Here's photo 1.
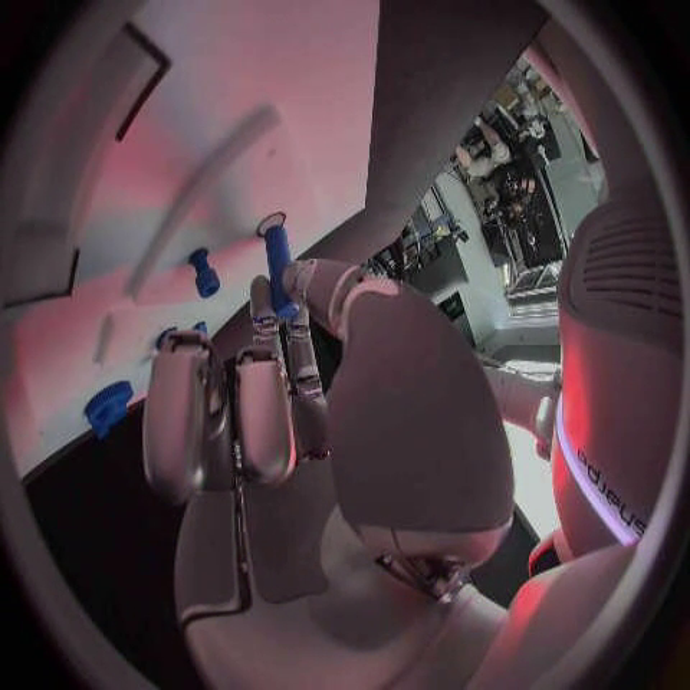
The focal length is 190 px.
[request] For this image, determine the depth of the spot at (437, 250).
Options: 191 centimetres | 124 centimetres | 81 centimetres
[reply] 124 centimetres
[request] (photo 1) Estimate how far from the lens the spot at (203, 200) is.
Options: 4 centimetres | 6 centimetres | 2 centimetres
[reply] 6 centimetres
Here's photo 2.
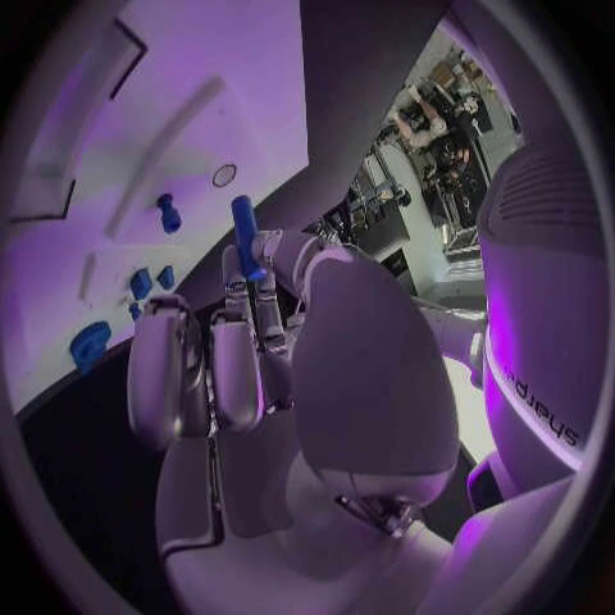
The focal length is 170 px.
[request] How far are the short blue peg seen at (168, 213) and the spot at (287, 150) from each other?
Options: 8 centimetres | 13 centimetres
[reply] 13 centimetres
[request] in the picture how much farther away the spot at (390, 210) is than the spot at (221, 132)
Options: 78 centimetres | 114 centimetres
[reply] 114 centimetres
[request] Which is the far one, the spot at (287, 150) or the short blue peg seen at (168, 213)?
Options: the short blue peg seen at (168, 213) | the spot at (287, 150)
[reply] the spot at (287, 150)
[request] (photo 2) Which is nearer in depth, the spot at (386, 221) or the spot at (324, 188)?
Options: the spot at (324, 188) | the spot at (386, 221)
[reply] the spot at (324, 188)
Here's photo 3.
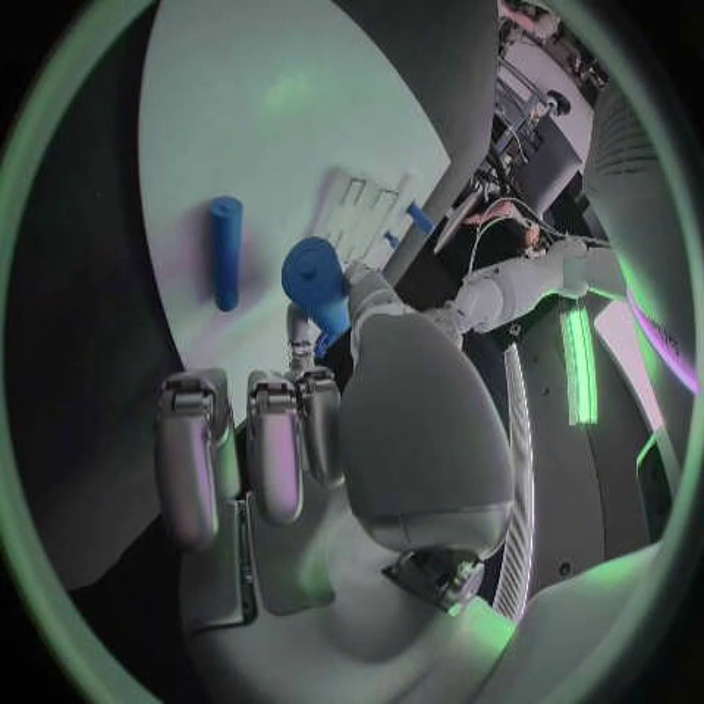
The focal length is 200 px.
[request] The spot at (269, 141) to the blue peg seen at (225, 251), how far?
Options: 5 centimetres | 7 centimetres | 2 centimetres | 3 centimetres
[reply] 5 centimetres
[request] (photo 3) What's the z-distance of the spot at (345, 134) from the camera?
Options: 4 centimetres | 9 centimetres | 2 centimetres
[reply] 9 centimetres
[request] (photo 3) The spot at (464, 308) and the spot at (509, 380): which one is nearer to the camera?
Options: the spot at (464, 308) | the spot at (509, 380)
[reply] the spot at (464, 308)
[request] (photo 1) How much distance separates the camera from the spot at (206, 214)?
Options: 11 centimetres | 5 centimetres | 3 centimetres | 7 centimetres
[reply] 7 centimetres
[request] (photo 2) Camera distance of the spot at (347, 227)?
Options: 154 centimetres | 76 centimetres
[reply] 76 centimetres
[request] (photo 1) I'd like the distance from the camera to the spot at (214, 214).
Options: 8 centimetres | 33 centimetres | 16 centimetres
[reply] 8 centimetres
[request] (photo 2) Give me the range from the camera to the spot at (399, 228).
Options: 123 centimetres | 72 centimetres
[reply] 123 centimetres
